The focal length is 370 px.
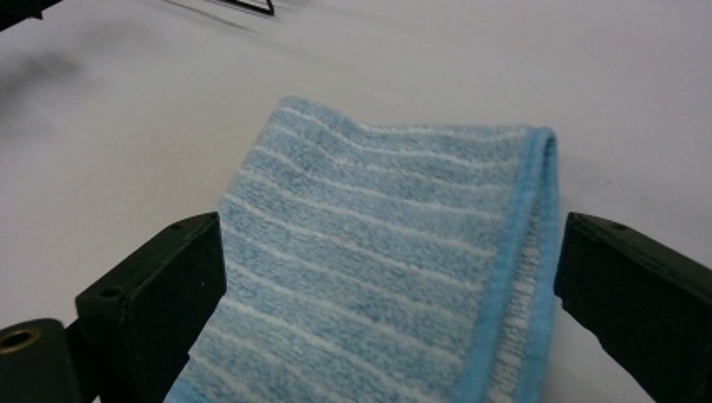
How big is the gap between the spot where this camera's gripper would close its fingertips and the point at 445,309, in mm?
56

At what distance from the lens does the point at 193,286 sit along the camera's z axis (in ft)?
0.255

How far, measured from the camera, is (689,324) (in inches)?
2.37

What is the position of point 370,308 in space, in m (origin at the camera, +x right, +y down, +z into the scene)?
(0.006, 0.045, 0.153)

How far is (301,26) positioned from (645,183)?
0.268 meters

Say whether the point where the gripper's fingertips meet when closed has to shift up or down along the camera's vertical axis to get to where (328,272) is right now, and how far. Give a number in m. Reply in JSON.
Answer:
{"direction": "down", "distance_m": 0.026}

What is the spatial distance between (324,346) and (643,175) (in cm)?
16.1

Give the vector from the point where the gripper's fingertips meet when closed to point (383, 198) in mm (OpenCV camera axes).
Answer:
(6, -8, 73)

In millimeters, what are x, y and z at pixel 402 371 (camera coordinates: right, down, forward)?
(17, 63, 135)

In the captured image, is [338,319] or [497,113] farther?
[497,113]

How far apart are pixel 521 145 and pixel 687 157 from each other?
71 millimetres

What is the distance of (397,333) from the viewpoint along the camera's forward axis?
0.145m

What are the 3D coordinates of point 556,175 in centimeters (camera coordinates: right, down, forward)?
(9.5, -1.2, 17.1)

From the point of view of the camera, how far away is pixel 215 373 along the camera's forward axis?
14.9 cm

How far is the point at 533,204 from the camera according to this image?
16.2cm

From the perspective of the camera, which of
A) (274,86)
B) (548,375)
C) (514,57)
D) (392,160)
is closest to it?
(548,375)

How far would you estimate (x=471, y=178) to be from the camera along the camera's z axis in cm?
18.1

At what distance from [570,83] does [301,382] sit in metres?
0.210

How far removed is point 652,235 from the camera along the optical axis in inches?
5.83

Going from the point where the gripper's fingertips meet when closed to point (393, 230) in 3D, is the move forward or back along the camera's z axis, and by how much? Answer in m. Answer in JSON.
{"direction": "forward", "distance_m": 0.061}

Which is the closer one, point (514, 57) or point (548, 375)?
point (548, 375)

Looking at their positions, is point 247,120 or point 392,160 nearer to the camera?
point 392,160

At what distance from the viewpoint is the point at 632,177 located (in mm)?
166

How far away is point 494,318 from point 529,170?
7.3 centimetres

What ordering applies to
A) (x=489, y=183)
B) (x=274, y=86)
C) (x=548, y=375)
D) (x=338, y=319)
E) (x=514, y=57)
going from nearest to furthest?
(x=548, y=375) < (x=338, y=319) < (x=489, y=183) < (x=514, y=57) < (x=274, y=86)

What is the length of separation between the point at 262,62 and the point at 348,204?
0.532 ft

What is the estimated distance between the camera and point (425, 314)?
14.6cm
